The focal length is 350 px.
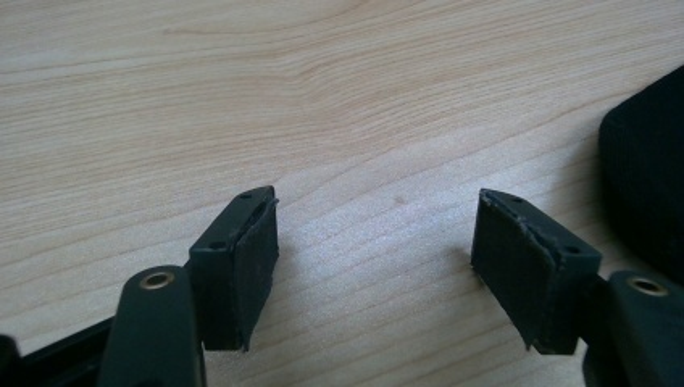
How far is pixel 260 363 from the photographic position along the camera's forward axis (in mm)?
92

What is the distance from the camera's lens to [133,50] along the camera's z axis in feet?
0.508

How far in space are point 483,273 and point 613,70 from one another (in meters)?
0.119

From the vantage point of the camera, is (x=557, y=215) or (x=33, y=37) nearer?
(x=557, y=215)

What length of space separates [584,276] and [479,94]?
97 mm

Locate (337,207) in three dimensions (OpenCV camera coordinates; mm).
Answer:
(-1, 4, 116)

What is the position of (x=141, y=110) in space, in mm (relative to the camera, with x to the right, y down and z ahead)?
(-79, -33, 137)

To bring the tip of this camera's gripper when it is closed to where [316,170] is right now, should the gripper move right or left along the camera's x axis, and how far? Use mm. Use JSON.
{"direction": "left", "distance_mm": 18}

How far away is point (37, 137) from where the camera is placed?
5.14 inches

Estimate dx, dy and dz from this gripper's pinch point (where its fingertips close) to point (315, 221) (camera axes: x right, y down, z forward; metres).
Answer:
(-0.018, 0.002, 0.000)

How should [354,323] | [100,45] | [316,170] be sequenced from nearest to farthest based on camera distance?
[354,323]
[316,170]
[100,45]

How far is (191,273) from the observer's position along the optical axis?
0.066 m

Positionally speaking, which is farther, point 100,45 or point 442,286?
point 100,45

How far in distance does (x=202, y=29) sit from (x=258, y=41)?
29 mm

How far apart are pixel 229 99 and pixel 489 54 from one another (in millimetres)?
114

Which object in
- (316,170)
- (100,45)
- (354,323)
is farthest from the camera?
(100,45)

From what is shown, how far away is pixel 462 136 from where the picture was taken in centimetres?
13.1

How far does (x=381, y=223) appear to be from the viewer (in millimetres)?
113

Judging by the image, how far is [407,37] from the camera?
6.28 inches

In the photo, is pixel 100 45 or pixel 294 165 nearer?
pixel 294 165

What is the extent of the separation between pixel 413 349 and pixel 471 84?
0.106 meters

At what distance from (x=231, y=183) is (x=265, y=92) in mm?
44

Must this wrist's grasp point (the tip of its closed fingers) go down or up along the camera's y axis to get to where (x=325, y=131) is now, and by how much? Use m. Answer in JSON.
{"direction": "up", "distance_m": 0.031}

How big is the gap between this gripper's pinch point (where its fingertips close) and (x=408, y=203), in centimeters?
1.3

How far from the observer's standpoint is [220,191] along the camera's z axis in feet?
0.390

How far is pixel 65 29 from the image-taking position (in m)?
0.162

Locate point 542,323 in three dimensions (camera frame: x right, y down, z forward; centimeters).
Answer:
(3.9, 2.5, 6.7)
